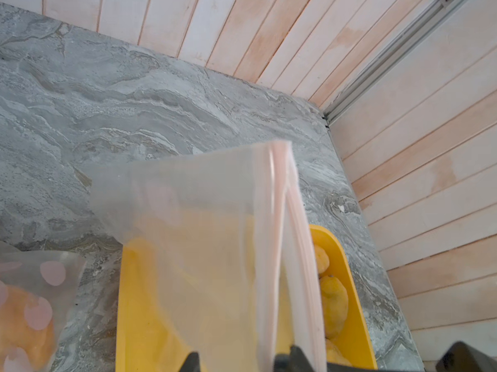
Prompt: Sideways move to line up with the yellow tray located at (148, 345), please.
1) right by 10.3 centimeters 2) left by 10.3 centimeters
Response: 2

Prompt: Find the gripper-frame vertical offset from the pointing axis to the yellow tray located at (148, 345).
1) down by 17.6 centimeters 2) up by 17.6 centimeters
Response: 1

